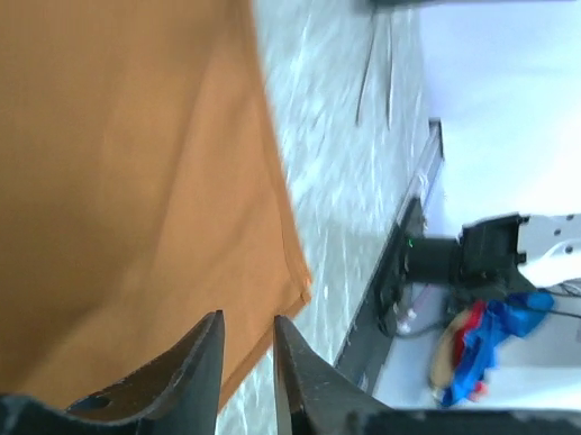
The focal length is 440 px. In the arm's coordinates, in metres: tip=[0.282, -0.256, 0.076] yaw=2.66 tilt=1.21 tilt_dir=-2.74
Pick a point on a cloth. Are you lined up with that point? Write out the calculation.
Cloth: at (98, 201)
Where the gripper would land if it went straight down: (117, 307)
Offset right in the image ~ -0.008 m
Offset up in the image ~ 0.043 m
Image right, in the arm's axes = (cos(yaw), sin(yaw)) = (cos(2.66), sin(2.66)) = (-0.886, 0.463)
Image up, in the arm's axes = (-sin(yaw), cos(yaw)) = (-0.463, -0.886)
Move = offset right * image right + offset up * image up = -0.008 * (-0.886, 0.463) + 0.043 * (-0.463, -0.886) = (-0.013, -0.042) m
Target = tip + move = (0.282, -0.256) + (-0.013, -0.042) = (0.269, -0.298) m
Length of the move = sqrt((-0.013)**2 + (-0.042)**2) = 0.044 m
Lined up (within 0.02 m)? 0.044 >= 0.02, so no
